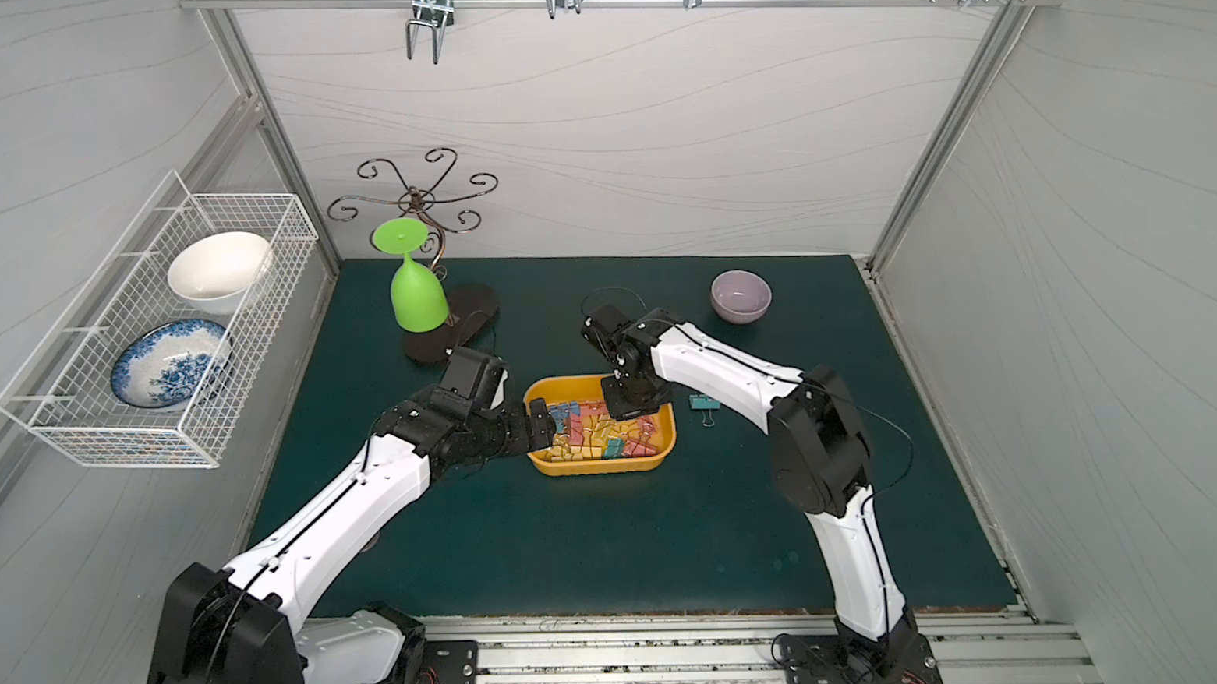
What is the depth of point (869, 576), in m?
0.617
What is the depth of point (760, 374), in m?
0.605
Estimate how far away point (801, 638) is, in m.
0.773
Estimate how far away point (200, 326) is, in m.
0.660
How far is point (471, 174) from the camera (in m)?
0.902
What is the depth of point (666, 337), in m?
0.696
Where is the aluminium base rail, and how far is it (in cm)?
(636, 668), 76.4 cm
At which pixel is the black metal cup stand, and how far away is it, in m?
(471, 308), 1.139 m
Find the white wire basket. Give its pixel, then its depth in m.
(170, 342), 0.663 m
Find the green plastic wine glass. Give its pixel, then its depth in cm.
(420, 303), 87.0 cm
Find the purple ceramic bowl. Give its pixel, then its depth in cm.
(740, 296), 114.7 cm
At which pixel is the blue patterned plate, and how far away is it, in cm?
(164, 363), 65.9 cm
